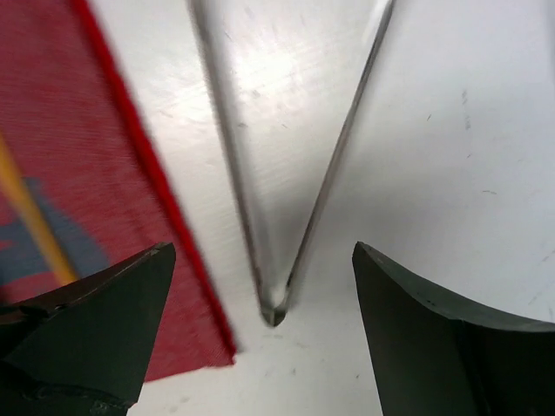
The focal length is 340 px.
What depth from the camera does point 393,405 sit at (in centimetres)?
10.1

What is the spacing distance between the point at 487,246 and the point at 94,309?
0.25 m

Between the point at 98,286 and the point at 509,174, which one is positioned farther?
the point at 509,174

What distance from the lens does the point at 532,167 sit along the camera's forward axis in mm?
226

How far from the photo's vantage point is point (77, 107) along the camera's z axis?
237 millimetres

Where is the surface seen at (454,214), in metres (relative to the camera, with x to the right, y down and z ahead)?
(0.124, 0.005, 0.238)

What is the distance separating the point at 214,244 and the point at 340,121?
4.99 inches

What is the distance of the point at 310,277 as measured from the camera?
258 millimetres

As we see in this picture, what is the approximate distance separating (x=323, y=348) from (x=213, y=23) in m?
0.25

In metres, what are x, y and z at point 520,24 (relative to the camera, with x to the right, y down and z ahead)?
(0.148, -0.112, 0.208)

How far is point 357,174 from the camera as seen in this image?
23.7 cm

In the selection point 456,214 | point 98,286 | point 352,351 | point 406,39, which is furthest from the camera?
point 352,351

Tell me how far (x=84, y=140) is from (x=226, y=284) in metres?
0.15

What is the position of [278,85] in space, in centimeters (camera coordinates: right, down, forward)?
(0.1, -8.1, 22.8)

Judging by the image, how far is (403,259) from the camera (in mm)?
248

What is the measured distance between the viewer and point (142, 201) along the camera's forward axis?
0.816 feet

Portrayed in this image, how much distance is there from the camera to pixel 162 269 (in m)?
0.14

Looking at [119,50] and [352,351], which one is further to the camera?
[352,351]

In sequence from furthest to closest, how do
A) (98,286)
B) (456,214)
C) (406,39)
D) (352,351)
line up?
1. (352,351)
2. (456,214)
3. (406,39)
4. (98,286)

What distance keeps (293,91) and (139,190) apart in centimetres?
12.9

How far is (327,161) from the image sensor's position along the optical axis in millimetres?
237

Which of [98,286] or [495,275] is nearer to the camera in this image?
[98,286]

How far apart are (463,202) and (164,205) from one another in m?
0.21
